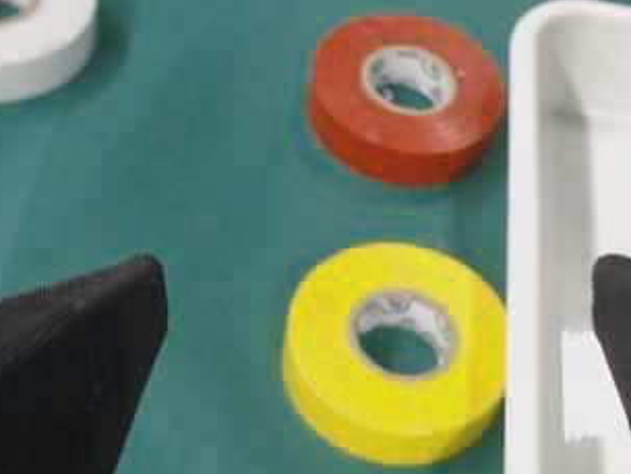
From this vantage point, how far off is point (207, 25)?
0.518 m
What's the camera depth reading for point (214, 319)?
0.434 m
Is point (178, 216) more than 0.79 m from where the picture was taken? (yes/no)
No
How far into the scene is point (141, 87), counting from the camera?
0.493 m
How much distance separates the camera from point (156, 239)?
0.450 m
So how far away from us is point (603, 251) in this picture?
0.473 m
Tell me how far it is between point (491, 369) and point (178, 216).
0.120 m
